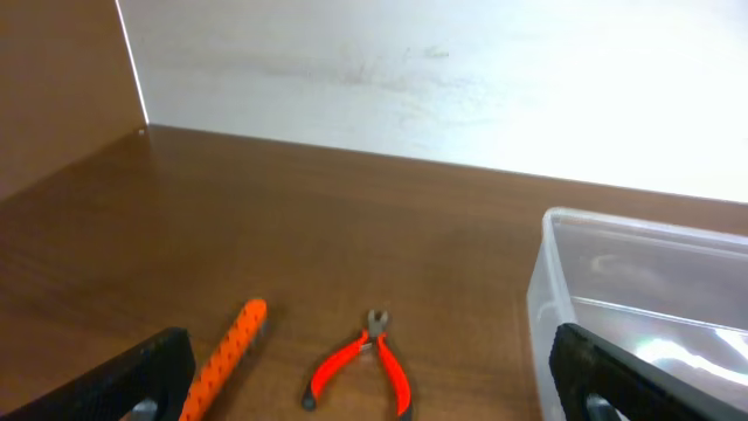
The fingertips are 210 mm off the work surface.
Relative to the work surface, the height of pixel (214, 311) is 0 mm.
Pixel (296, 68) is 129 mm above the work surface.
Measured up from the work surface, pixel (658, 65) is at 186 mm.
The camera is 292 mm above the work surface.
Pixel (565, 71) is 165 mm above the work surface.
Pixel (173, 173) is 0 mm above the work surface.
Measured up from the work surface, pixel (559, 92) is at 136 mm.
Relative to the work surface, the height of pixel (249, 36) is 171 mm.
